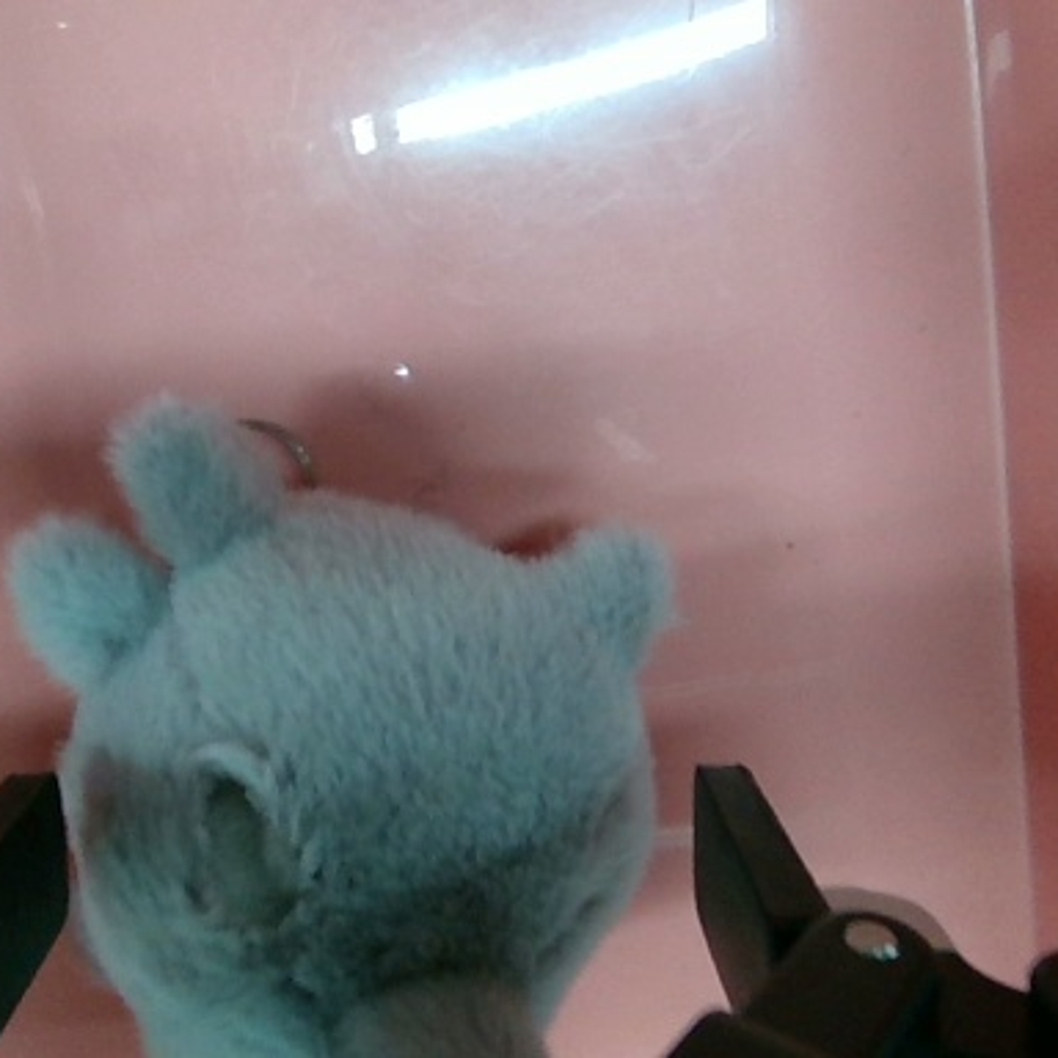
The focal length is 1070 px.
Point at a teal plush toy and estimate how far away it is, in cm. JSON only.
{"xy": [354, 767], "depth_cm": 13.5}
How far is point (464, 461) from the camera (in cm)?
19.4
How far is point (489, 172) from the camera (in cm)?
18.5
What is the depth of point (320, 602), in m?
0.146
